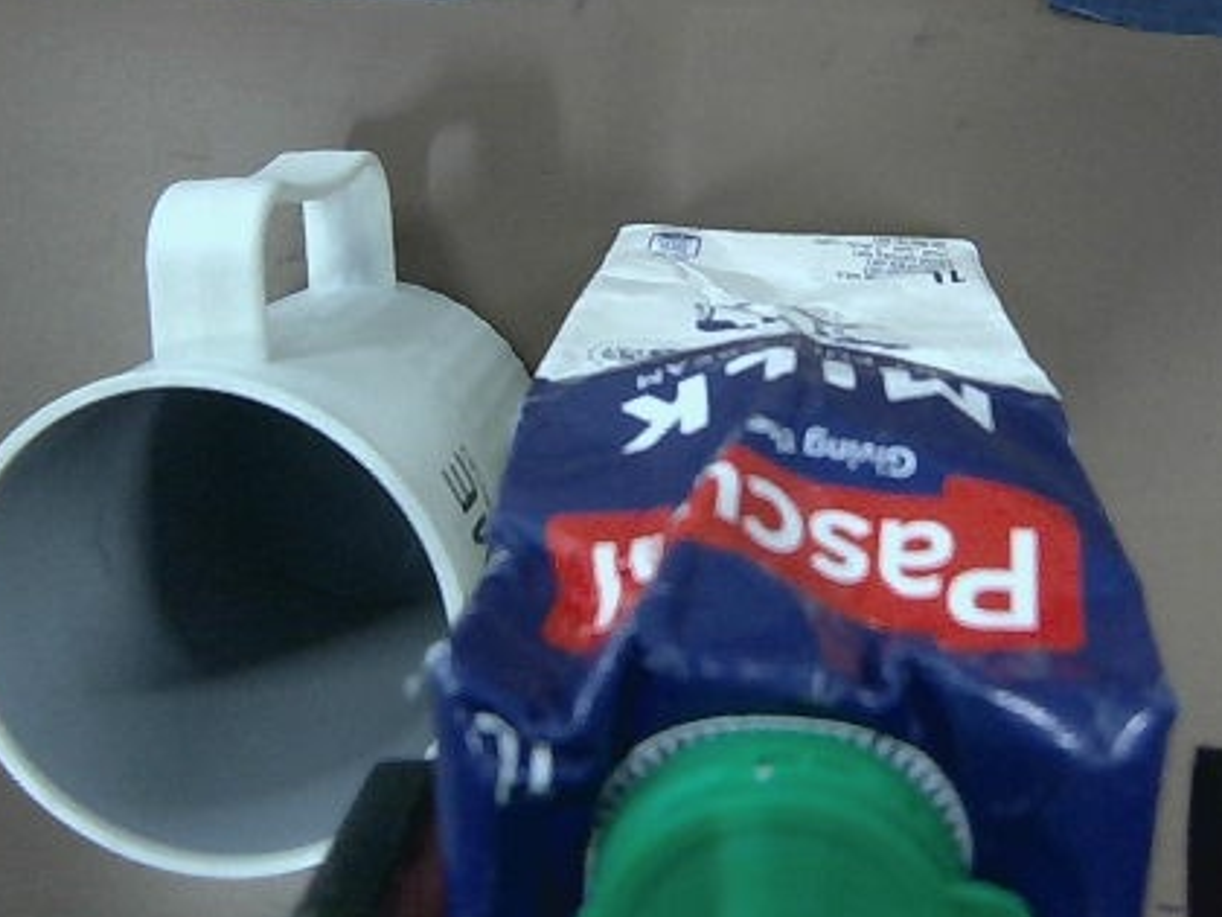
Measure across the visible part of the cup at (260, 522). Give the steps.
Real size: about 11.3 cm
Edge pixels: (63, 818), (417, 288)
Size in pixels = sqrt((417 - 63)^2 + (818 - 288)^2) = 637 px
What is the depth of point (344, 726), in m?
0.24
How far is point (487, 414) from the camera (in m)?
0.24
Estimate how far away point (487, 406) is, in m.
0.25
